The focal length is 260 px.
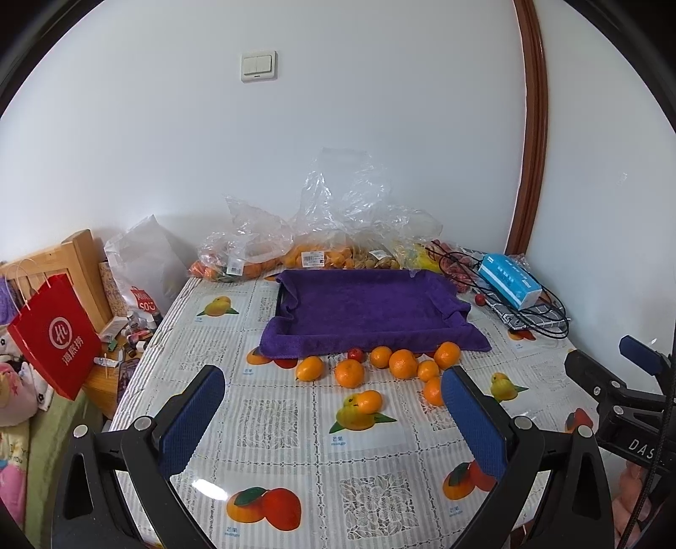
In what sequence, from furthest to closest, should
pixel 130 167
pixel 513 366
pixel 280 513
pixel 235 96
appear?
1. pixel 130 167
2. pixel 235 96
3. pixel 513 366
4. pixel 280 513

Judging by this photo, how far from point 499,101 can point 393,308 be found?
2.281ft

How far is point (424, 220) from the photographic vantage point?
446 mm

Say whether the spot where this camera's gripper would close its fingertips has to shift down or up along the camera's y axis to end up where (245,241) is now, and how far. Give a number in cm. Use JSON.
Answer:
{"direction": "up", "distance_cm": 13.9}

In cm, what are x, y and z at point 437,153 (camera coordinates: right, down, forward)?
(27.8, -37.8, 58.6)

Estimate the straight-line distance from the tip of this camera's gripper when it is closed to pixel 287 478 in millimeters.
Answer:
207

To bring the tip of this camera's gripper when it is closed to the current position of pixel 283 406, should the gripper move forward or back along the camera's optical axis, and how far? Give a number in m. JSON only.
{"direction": "forward", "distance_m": 0.190}

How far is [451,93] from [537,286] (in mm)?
542

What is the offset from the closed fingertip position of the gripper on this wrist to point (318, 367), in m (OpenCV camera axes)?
(-0.021, 0.069, 0.221)

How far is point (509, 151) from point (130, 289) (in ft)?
3.89

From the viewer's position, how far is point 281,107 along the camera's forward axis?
50.5 centimetres

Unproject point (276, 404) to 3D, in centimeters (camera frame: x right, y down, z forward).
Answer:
(-7.7, 14.9, 32.1)

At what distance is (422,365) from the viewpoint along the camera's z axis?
353 millimetres

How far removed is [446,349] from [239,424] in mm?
315

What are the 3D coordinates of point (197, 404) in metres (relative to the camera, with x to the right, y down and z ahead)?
(-0.051, 0.042, 0.082)

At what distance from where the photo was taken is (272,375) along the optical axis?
1.187 ft

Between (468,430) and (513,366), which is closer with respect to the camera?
(468,430)

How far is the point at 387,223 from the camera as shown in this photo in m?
0.46

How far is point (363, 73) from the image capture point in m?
0.46

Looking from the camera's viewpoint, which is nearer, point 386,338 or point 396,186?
point 386,338

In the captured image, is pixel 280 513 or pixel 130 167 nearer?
pixel 280 513

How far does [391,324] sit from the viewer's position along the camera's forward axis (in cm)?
46.2

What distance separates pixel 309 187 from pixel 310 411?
0.40m

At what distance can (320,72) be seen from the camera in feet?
1.50

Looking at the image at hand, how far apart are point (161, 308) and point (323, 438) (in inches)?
22.35

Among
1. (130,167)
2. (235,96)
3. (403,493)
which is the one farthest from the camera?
(130,167)

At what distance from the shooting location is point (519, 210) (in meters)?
0.65
